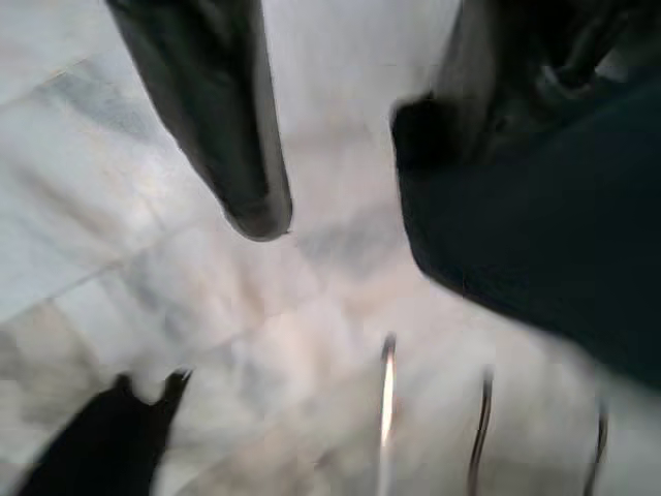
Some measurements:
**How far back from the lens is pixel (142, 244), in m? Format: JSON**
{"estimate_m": 0.789}

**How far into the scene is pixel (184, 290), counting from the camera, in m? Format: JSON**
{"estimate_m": 0.846}

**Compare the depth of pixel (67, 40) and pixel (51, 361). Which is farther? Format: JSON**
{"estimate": "pixel (51, 361)"}

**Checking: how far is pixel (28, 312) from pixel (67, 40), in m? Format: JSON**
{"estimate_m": 0.552}

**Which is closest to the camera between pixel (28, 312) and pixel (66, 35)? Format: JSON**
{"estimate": "pixel (66, 35)"}

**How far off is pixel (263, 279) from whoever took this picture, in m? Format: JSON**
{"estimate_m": 0.852}

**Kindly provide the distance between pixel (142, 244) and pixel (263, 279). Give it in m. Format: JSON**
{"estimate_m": 0.247}

